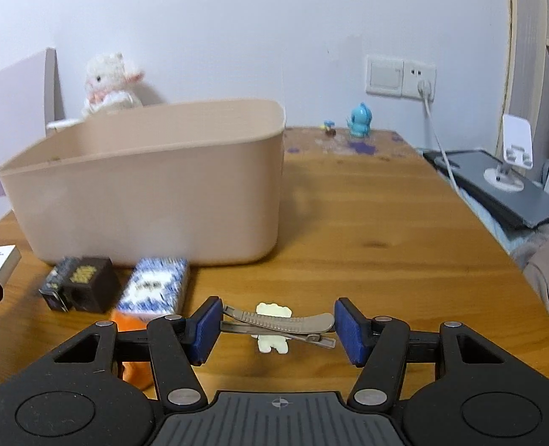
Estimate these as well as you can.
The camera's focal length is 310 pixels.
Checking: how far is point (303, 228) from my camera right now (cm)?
33.6 cm

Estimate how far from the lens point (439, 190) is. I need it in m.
0.414 m

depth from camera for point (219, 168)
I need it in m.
0.220 m

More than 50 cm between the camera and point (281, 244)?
No

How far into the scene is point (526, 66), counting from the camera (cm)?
54.6 cm

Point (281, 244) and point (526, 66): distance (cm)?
80.9 cm

